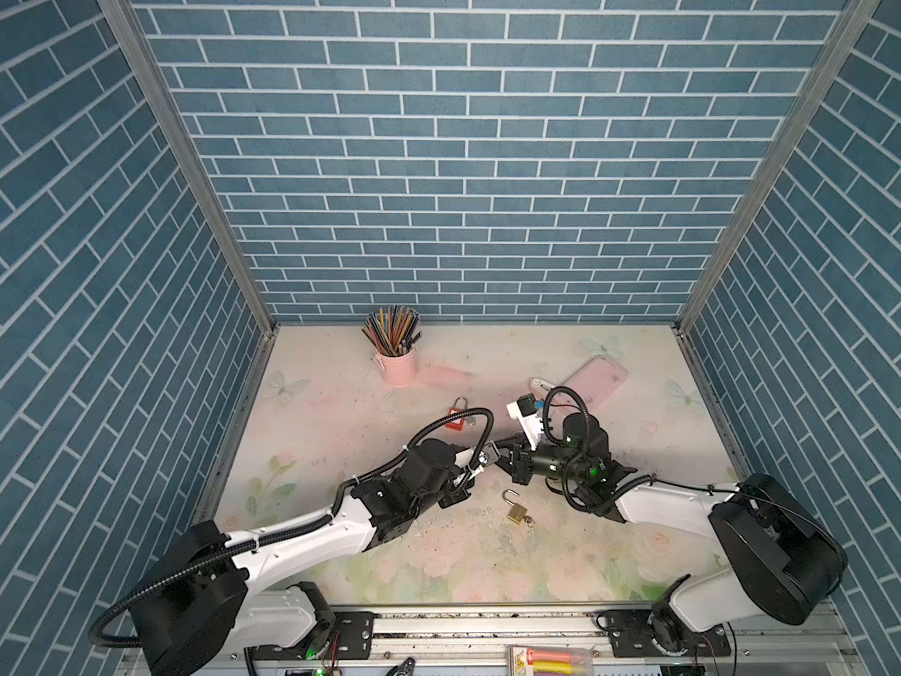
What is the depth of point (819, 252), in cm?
80.5
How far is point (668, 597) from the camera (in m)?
0.651
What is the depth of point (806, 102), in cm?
81.2
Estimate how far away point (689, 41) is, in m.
0.758
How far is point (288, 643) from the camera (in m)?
0.613
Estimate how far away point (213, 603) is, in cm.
40.6
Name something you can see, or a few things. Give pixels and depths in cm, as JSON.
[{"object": "pink pencil cup", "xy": [401, 371], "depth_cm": 106.7}, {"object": "large brass padlock", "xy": [516, 513], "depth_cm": 88.2}, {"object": "coloured pencils bundle", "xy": [394, 330], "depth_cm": 105.4}, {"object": "black metal clip", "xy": [406, 668], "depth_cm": 70.8}]
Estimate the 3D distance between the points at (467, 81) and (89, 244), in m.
0.680
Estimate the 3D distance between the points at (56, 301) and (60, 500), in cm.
27.9
